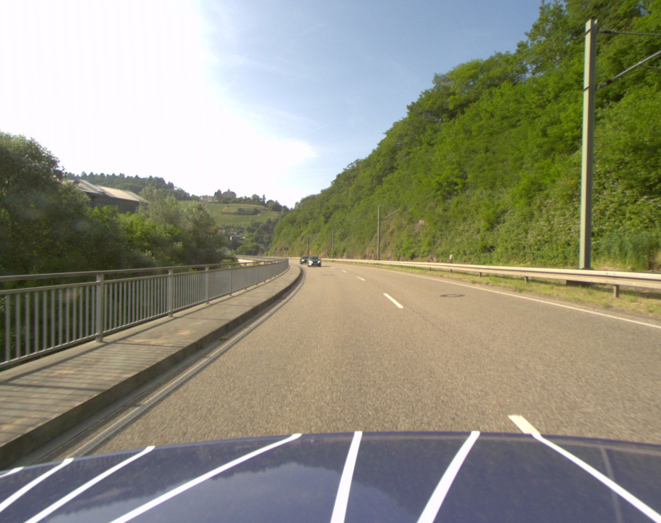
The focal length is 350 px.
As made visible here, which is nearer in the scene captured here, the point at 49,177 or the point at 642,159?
the point at 642,159

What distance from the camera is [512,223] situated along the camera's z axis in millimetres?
27649

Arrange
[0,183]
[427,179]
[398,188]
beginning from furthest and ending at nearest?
[398,188] → [427,179] → [0,183]

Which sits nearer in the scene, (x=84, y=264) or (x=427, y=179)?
(x=84, y=264)

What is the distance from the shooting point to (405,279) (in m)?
20.3

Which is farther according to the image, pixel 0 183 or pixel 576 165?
pixel 0 183

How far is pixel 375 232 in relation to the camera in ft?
245

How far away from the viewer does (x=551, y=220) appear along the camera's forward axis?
23073 millimetres

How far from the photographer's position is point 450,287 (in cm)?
1502

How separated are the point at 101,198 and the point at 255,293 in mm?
84407

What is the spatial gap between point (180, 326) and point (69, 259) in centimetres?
2349

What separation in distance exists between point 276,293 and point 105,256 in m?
20.4

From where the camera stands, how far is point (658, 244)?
49.7 ft

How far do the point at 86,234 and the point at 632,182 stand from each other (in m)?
34.5

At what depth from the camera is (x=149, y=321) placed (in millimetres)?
7731

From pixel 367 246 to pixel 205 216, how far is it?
34055 mm

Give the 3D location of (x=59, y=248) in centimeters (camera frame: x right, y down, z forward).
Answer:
(-2029, -98, 2816)

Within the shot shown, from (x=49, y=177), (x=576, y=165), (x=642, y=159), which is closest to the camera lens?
(x=642, y=159)

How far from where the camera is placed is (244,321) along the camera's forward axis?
30.5 feet

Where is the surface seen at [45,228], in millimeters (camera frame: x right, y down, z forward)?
(-23785, -2770, 31483)

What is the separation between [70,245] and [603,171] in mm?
37275

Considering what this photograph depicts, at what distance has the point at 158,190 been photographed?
64165mm

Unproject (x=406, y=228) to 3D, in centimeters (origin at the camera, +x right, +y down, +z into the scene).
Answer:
(1333, -559, 5772)
